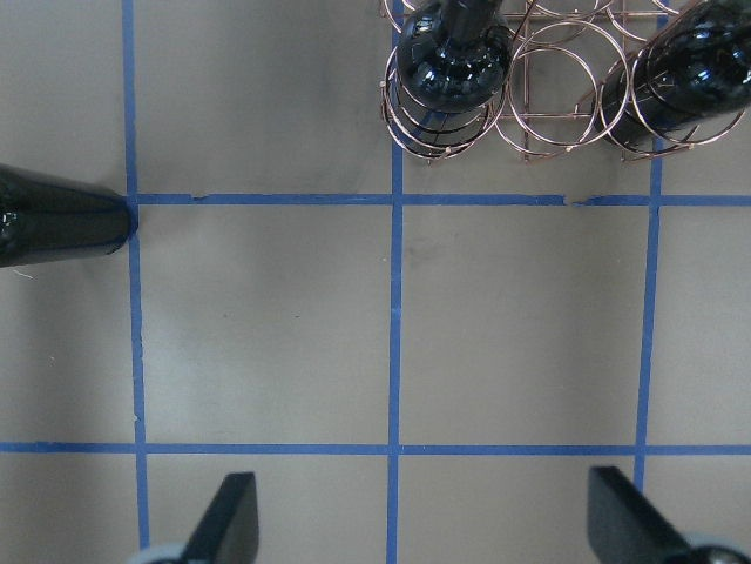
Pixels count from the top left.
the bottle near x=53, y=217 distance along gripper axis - 0.230 m
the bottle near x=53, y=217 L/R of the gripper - left
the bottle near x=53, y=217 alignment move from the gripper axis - left 0.240 m; up 0.078 m
